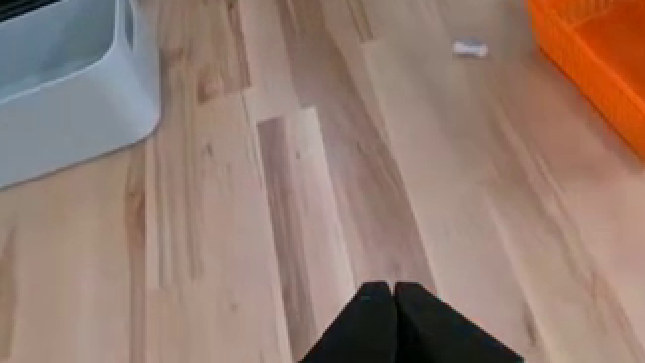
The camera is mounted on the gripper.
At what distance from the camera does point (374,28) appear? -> Around 49.5 centimetres
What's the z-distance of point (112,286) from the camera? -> Around 41.6 centimetres
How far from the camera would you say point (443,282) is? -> Around 35.5 centimetres
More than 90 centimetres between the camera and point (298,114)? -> No
